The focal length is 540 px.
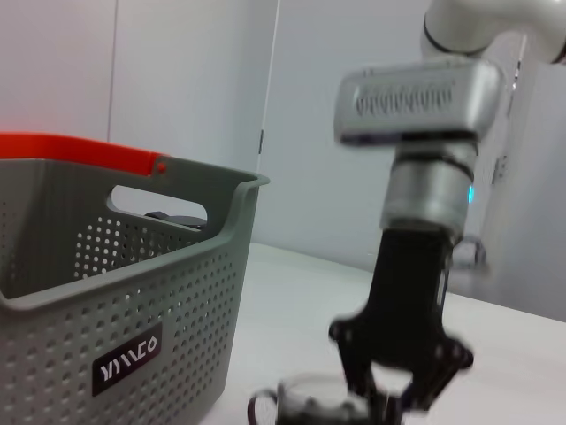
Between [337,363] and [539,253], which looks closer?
[337,363]

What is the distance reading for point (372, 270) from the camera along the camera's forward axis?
0.946m

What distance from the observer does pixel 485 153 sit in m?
0.854

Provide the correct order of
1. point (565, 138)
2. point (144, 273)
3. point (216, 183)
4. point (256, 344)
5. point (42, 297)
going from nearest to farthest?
point (42, 297) → point (144, 273) → point (216, 183) → point (256, 344) → point (565, 138)

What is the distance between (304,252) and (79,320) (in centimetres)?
73.2

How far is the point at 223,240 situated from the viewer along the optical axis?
37.3cm

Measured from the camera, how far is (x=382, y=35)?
0.879 m

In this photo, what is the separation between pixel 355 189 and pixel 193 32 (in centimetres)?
38.0

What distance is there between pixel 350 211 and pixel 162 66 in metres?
0.417

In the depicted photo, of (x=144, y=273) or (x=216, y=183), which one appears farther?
(x=216, y=183)

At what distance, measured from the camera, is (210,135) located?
2.703 ft

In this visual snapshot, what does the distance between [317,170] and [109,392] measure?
0.698 m

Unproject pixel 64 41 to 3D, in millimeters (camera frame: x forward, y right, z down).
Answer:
(540, -212, -174)

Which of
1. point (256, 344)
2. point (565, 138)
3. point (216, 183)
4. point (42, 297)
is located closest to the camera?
point (42, 297)

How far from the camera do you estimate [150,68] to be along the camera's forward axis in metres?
0.666

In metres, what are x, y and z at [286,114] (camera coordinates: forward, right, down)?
(0.956, 0.015, -0.181)

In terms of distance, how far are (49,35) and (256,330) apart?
37.7cm

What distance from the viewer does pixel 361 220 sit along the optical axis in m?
0.937

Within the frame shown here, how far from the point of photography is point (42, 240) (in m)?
0.530

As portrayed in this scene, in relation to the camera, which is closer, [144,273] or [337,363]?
[144,273]

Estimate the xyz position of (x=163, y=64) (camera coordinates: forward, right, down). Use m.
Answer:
(0.686, -0.145, -0.193)

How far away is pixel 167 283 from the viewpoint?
329mm

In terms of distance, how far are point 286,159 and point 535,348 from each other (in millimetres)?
498
